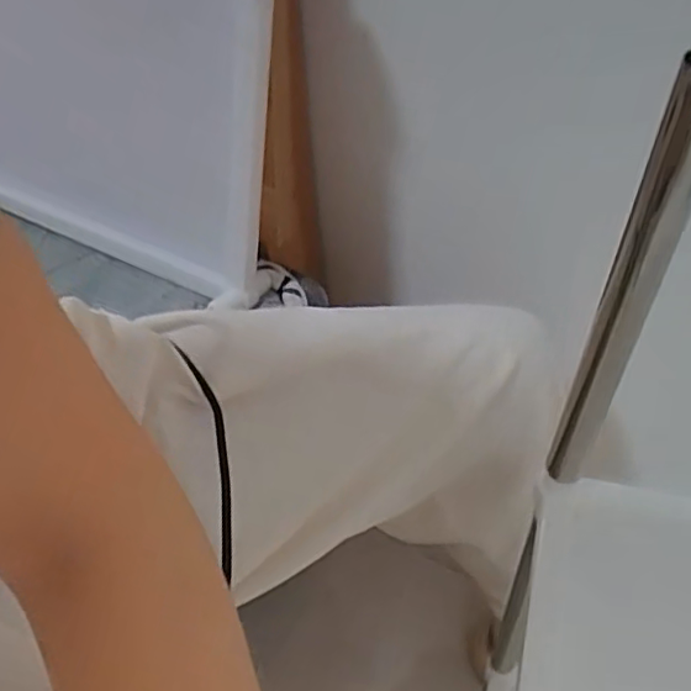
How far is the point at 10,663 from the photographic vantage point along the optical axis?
31.3cm

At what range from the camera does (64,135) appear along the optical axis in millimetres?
656

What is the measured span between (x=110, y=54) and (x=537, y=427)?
0.455 meters

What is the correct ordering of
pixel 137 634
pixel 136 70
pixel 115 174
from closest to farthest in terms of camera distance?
pixel 137 634, pixel 136 70, pixel 115 174

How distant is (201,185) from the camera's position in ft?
2.010

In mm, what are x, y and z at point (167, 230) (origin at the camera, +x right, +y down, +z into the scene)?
(-162, -105, 646)

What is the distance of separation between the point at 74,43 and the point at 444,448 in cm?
45.5

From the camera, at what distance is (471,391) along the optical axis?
49.9 cm

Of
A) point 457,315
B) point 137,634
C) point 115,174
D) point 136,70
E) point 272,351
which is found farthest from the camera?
point 115,174

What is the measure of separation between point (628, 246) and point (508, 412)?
0.196m

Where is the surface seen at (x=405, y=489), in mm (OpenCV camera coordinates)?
(41, 99, 492)

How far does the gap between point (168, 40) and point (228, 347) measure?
27.3 cm

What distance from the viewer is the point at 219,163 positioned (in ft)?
1.947

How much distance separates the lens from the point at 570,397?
1.325ft

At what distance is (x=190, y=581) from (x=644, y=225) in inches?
9.19

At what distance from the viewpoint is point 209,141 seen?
590 mm

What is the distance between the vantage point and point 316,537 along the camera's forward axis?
1.575ft

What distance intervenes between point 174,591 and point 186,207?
45.5cm

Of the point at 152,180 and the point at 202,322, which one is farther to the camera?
the point at 152,180

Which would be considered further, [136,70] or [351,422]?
[136,70]

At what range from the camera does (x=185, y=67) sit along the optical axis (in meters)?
0.568

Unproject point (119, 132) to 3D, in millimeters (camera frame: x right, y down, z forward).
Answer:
(-203, -190, 636)

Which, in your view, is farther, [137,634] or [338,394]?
[338,394]
